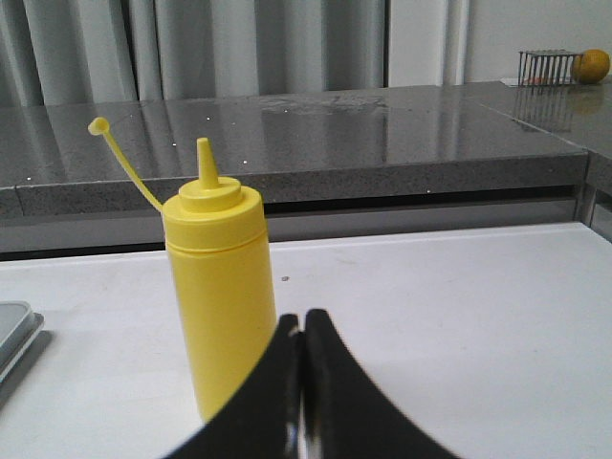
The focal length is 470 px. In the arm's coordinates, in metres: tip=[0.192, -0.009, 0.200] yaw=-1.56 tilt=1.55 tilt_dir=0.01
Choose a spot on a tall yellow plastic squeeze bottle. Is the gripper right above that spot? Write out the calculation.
Tall yellow plastic squeeze bottle: pixel (215, 229)
Going straight down, the gripper lands: below the image
Error right in the image ≈ -0.056 m
Error up in the image ≈ 0.150 m
Image right, in the arm's axes = (cos(yaw), sin(yaw)) = (cos(-1.56), sin(-1.56)) = (0.011, -1.000)
Image up, in the arm's axes = (-sin(yaw), cos(yaw)) = (1.000, 0.011)
Move = error right × image right + error up × image up = -0.056 × (0.011, -1.000) + 0.150 × (1.000, 0.011) = (0.149, 0.058) m
New position = tip + move = (0.192, -0.009) + (0.149, 0.058) = (0.341, 0.049) m
Distance to move = √(0.149² + 0.058²) = 0.160 m
Lined up (within 0.02 m)? 0.160 ≥ 0.02, so no
